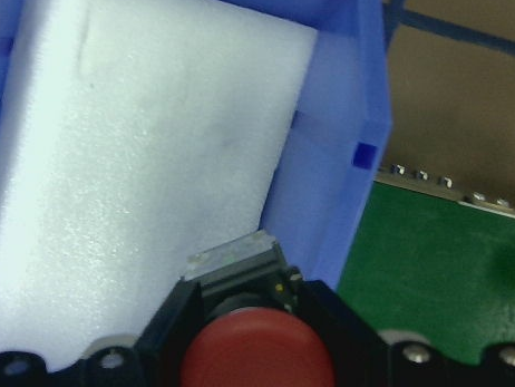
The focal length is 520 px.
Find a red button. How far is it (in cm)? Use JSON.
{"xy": [260, 347], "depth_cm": 12.2}
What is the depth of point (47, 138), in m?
0.308
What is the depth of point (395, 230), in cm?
28.4
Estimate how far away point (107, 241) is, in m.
0.316
